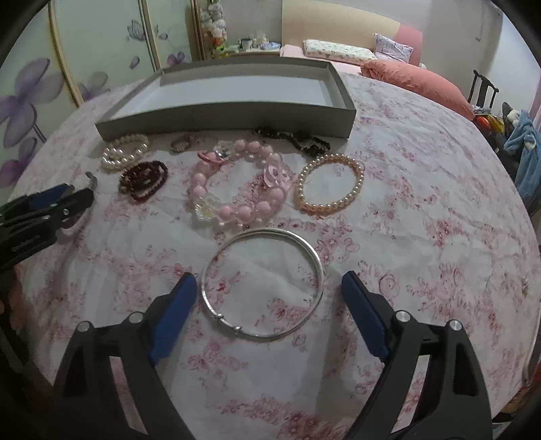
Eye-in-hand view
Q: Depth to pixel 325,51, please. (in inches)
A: From the viewpoint of this photo, pixel 325,51 is 48.0 in away.
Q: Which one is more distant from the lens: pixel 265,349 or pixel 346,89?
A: Between pixel 265,349 and pixel 346,89, the greater distance from the camera belongs to pixel 346,89.
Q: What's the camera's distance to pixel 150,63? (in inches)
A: Pixel 150,63 has a depth from the camera of 39.6 in.
